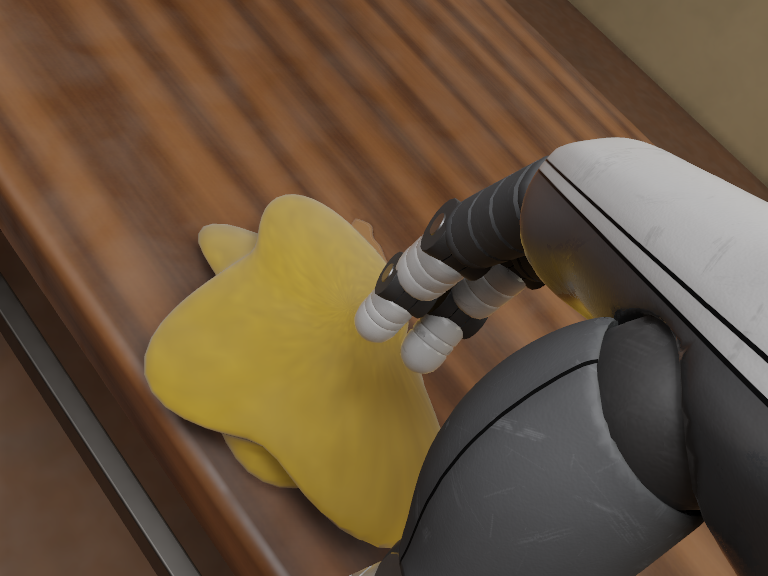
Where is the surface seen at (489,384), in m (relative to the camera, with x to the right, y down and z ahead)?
(0.019, 0.017, 0.114)

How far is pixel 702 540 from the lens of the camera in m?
0.392

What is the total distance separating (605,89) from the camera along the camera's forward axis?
2.086 m

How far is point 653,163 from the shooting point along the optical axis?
133 mm

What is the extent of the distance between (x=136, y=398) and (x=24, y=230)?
11.1 centimetres

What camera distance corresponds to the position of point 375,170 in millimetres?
463

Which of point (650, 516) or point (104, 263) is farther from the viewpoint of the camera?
point (104, 263)

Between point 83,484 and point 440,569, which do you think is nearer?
point 440,569

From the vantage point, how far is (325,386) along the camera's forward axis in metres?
0.313

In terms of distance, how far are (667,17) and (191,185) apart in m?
2.265

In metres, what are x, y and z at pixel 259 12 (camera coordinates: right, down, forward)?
(-0.101, -0.224, 0.515)

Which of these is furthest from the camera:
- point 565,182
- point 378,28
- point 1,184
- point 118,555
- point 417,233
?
point 118,555

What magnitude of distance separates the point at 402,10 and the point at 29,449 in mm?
703

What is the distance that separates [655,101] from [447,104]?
1924 mm

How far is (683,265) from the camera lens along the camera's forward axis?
10.1cm

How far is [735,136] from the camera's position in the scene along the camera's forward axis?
2.171m

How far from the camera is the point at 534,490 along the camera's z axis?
101 millimetres

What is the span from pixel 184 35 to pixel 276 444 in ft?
1.061

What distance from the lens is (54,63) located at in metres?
0.398

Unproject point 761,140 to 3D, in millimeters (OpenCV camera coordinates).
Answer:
(1263, -493, 2122)

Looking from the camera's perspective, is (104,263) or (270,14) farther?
(270,14)

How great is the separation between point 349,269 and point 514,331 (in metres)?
0.134

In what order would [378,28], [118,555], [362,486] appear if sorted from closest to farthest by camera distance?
[362,486]
[378,28]
[118,555]
